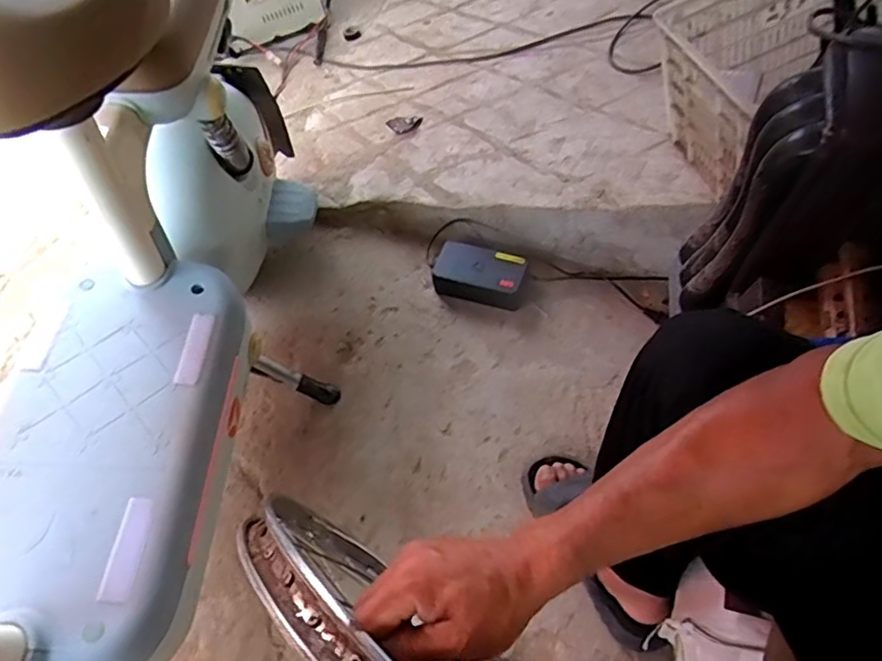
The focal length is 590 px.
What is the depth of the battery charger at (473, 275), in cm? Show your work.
Endpoints: (433, 265), (525, 286)
Actual span ~ 17.4 cm
Span in the image = sqrt((525 - 433)**2 + (286 - 265)**2) = 94 px
Depth = focal length * actual span / span in the image = 590 * 17.4 / 94 = 109.2 cm
